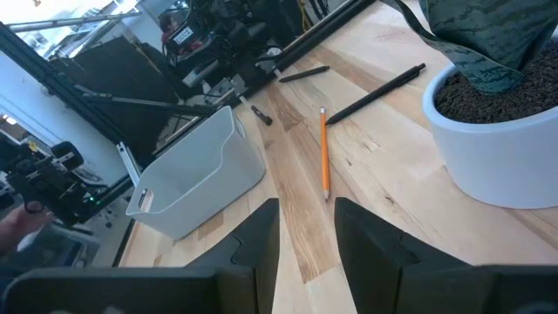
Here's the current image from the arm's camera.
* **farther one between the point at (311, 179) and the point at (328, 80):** the point at (328, 80)
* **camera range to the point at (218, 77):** 1.052 m
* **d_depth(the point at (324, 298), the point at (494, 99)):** 0.054 m
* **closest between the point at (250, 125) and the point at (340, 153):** the point at (340, 153)
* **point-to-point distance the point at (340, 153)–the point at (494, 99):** 0.185 m
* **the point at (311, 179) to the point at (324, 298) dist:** 0.145 m
